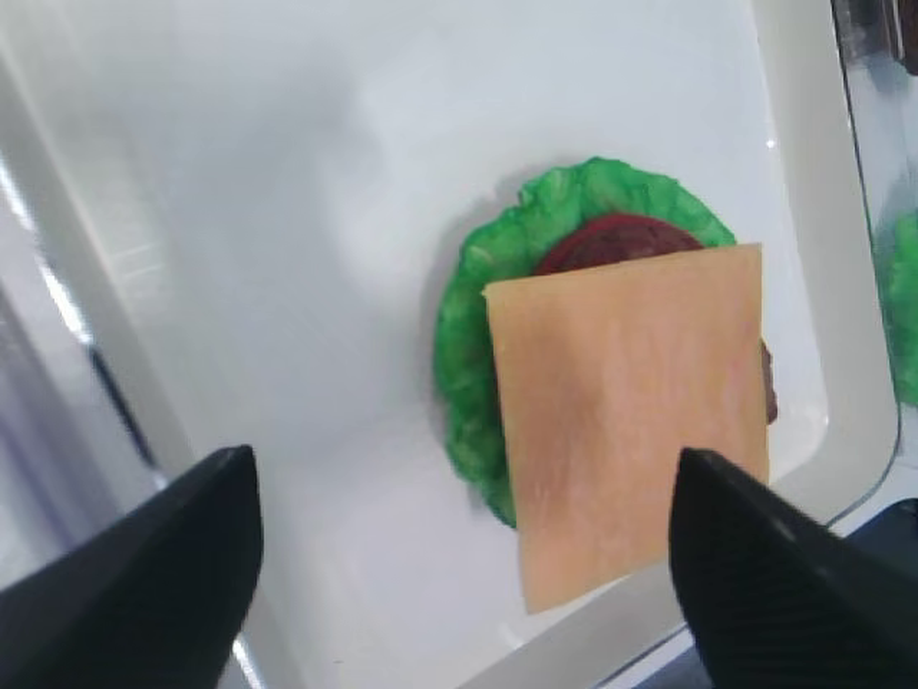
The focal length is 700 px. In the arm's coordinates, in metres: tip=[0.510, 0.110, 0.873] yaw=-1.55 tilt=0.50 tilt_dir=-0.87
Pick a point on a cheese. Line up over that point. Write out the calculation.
Cheese: pixel (633, 415)
Spot straight below the gripper: (340, 391)
Offset right in the picture ~ 0.065 m
Offset up in the picture ~ -0.003 m
Picture right, in the arm's axes = (cos(yaw), sin(yaw)) = (cos(-1.55), sin(-1.55)) = (0.021, -1.000)
Picture up, in the arm's axes = (-sin(yaw), cos(yaw)) = (1.000, 0.021)
Move = offset right * picture right + offset up * picture up = 0.065 * (0.021, -1.000) + (-0.003) * (1.000, 0.021) = (-0.002, -0.065) m
Goal = tip + move = (0.510, 0.110) + (-0.002, -0.065) = (0.508, 0.045) m
Distance to move = sqrt((-0.002)**2 + (-0.065)**2) = 0.065 m
Lined up already (within 0.02 m)? 0.065 >= 0.02, so no
